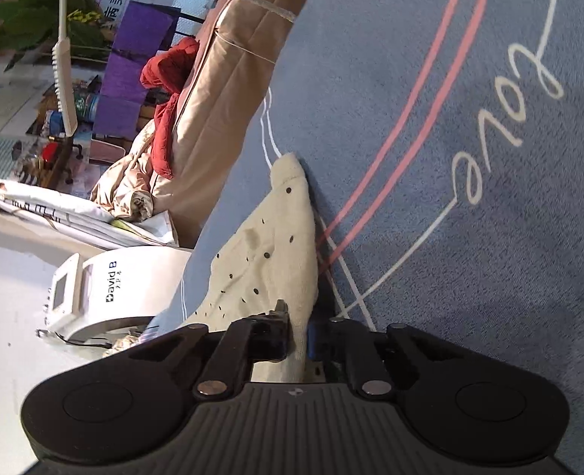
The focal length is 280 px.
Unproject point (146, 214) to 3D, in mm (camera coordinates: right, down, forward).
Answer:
(-658, -106, 1154)

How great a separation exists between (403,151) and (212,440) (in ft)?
0.466

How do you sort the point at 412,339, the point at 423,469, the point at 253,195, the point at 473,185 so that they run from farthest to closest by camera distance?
the point at 253,195 → the point at 473,185 → the point at 412,339 → the point at 423,469

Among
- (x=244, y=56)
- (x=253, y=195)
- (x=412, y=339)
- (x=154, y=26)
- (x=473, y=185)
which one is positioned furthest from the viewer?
(x=154, y=26)

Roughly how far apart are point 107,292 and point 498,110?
1237 mm

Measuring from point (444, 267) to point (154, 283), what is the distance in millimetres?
1132

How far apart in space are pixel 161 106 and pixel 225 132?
40.5cm

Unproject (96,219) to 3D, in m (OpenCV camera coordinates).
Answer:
(-0.884, -0.084, 1.055)

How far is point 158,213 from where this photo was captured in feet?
3.881

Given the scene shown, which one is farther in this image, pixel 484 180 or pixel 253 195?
pixel 253 195

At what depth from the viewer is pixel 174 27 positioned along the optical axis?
4.232ft

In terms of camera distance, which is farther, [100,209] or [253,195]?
[100,209]

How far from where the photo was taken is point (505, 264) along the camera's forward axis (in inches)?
3.41

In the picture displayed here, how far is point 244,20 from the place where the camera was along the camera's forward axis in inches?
26.19

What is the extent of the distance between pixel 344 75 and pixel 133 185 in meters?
1.183

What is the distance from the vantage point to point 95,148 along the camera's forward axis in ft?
5.795

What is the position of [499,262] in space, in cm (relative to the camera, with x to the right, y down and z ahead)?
(8.2, 0.9, 8.9)

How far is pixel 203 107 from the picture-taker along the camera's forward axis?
86.7 cm

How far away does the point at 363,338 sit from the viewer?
0.082 metres

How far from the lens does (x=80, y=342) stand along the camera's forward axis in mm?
897

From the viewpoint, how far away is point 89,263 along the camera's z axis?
1.053 m

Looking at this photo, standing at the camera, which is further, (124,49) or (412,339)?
(124,49)

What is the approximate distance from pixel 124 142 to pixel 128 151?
8.0 centimetres
